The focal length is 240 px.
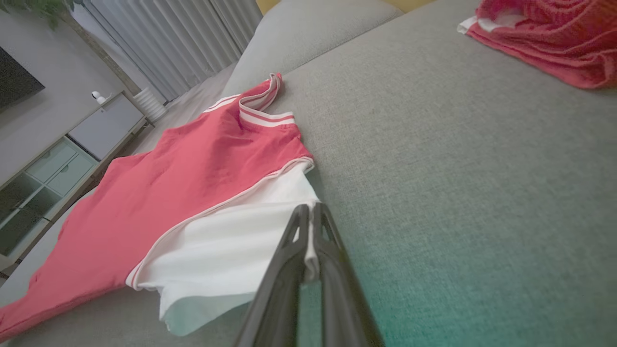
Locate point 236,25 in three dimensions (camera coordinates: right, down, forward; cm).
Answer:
(-94.3, -219.6, 307.0)

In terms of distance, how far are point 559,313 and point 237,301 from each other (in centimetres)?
14.1

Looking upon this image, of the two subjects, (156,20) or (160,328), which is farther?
(156,20)

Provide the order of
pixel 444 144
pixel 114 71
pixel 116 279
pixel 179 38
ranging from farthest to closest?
1. pixel 179 38
2. pixel 114 71
3. pixel 116 279
4. pixel 444 144

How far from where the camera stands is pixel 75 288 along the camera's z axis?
0.21 meters

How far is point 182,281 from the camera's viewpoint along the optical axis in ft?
0.47

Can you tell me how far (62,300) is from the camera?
21.0cm

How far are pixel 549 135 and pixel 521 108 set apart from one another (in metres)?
0.03

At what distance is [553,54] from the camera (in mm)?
153

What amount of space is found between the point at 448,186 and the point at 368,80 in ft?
0.51

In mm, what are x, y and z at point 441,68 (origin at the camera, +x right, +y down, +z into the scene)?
(118, -110, 208)

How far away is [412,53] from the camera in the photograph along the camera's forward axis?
0.25 metres

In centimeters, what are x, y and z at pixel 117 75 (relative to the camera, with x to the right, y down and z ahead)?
(-230.1, -140.5, 277.3)

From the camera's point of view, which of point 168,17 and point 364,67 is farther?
point 168,17

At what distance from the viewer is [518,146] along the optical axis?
0.14 metres

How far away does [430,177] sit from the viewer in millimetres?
149

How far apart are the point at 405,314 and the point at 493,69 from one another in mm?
194

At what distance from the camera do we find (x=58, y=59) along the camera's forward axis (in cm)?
233.3

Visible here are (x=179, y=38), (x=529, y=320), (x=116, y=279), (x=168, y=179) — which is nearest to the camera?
(x=529, y=320)

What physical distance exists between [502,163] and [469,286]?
0.247 ft

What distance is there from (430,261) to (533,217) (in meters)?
0.05

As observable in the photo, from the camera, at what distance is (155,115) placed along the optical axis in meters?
3.02
